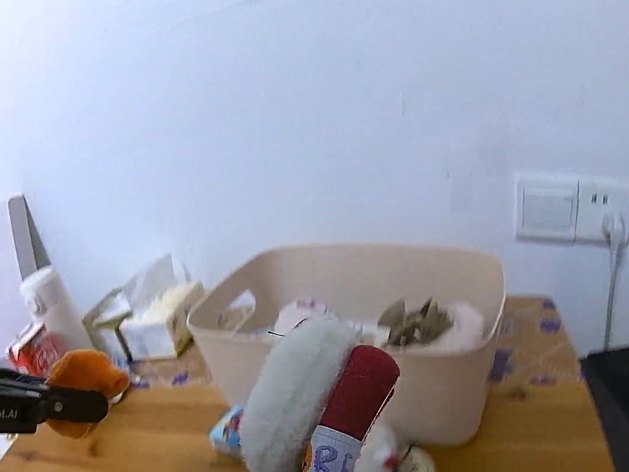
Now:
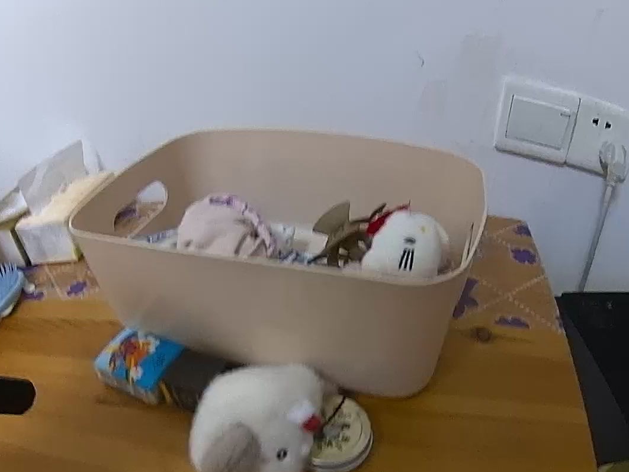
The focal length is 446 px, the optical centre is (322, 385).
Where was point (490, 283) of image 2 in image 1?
[523, 353]
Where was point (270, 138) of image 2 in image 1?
[335, 251]
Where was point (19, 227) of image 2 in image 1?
[123, 326]
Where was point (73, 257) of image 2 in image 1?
[173, 354]
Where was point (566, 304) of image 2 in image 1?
[592, 363]
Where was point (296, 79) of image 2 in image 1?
[349, 198]
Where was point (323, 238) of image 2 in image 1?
[386, 330]
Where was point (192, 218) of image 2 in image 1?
[284, 318]
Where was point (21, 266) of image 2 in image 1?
[124, 361]
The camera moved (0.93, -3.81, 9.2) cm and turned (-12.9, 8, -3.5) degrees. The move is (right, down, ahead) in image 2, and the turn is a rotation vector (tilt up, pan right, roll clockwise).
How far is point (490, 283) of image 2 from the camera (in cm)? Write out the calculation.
In image 1: (523, 353)
Lens distortion: too large to triangulate
Depth by eye ≈ 39.9 cm
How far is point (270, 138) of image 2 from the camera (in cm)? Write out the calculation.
In image 1: (335, 251)
Lens distortion: too large to triangulate
Depth by eye ≈ 37.2 cm
